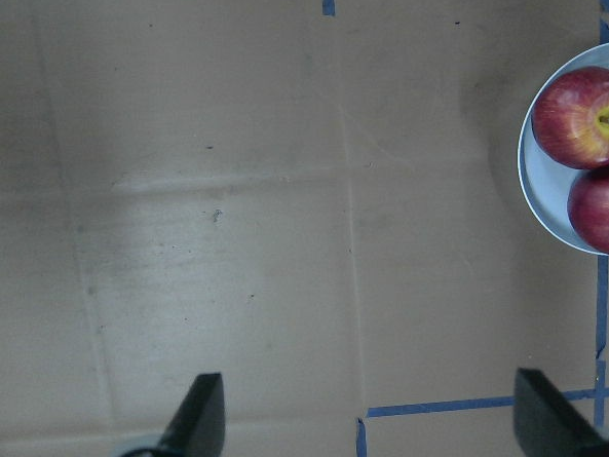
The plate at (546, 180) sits 328 millimetres from the gripper's fingertips.
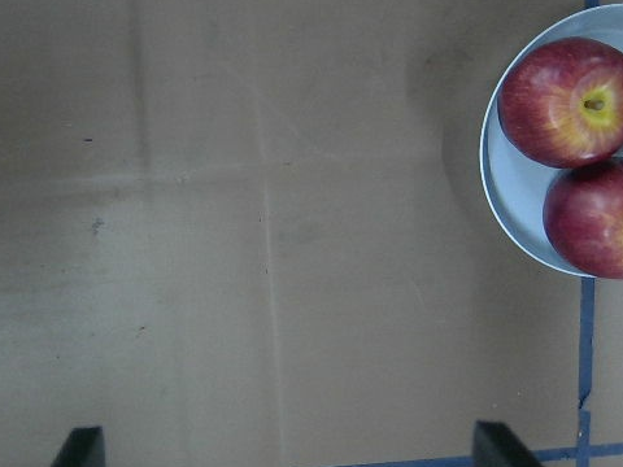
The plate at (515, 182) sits 327 millimetres from the gripper's fingertips.
